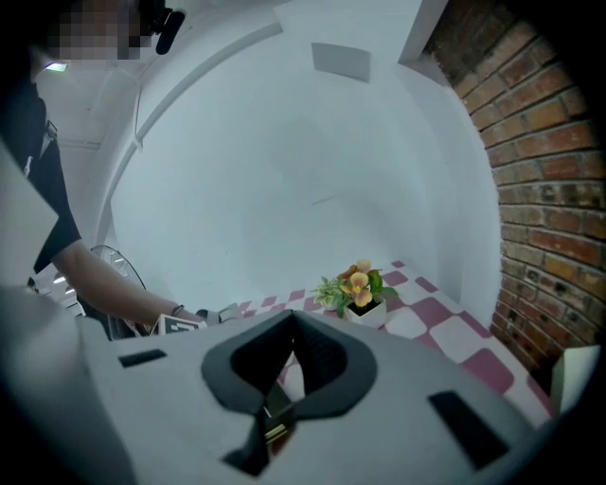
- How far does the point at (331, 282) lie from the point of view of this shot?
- Looking through the camera, the point at (331, 282) is about 0.378 m away.
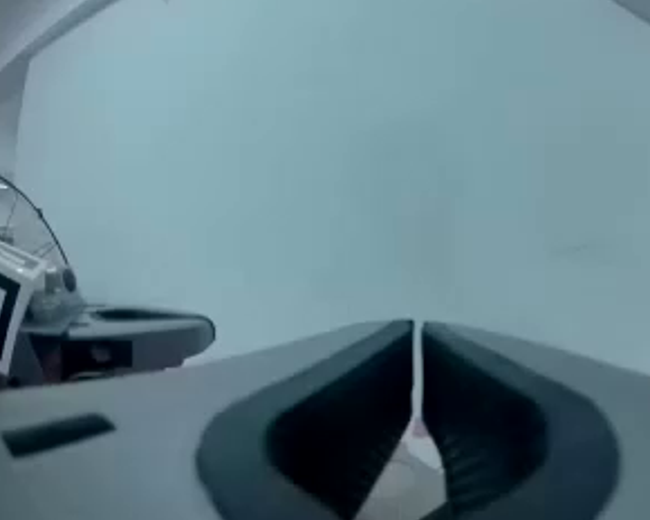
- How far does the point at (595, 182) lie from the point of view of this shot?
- Looking through the camera, the point at (595, 182) is about 0.489 m away.
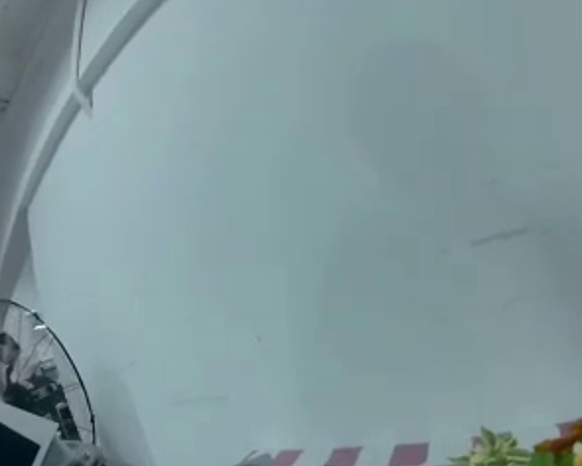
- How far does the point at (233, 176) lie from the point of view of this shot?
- Looking through the camera, the point at (233, 176) is about 0.630 m away.
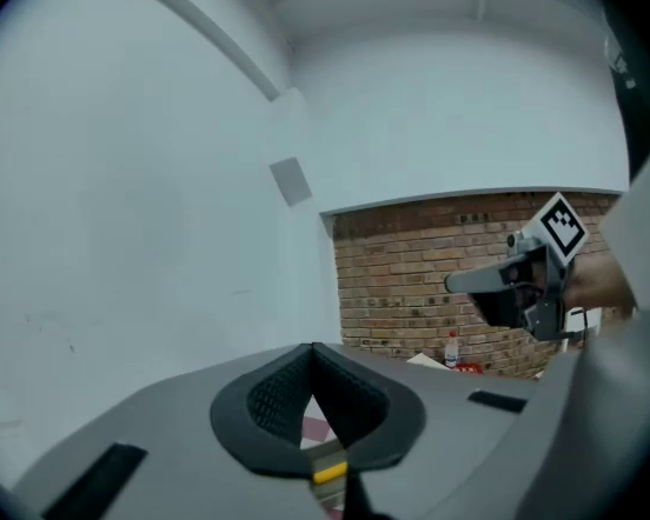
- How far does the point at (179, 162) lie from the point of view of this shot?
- Looking through the camera, the point at (179, 162) is about 0.340 m away.
